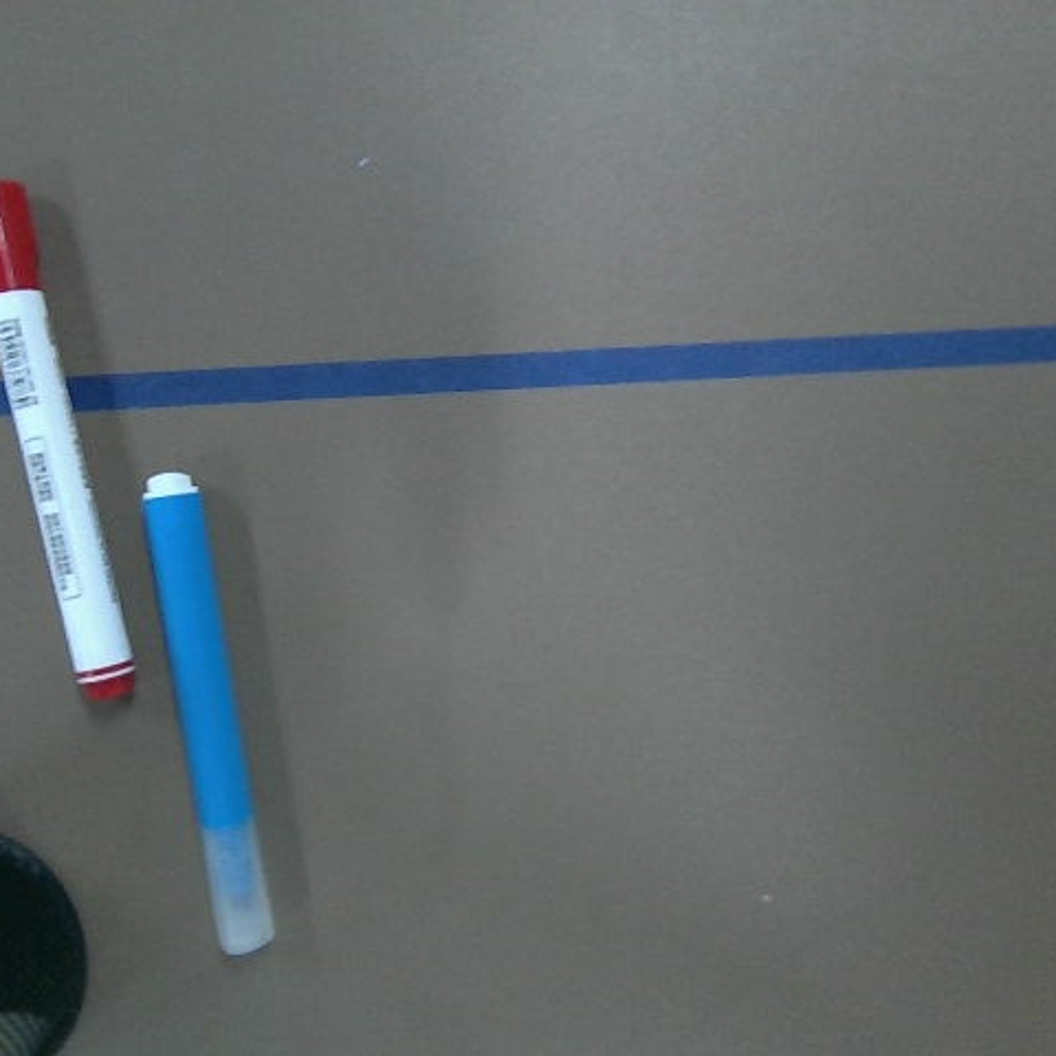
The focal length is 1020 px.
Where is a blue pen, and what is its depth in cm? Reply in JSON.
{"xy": [174, 507], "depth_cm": 26.1}
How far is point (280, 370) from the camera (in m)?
0.28
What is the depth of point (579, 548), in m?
0.28
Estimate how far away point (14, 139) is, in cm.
28.3
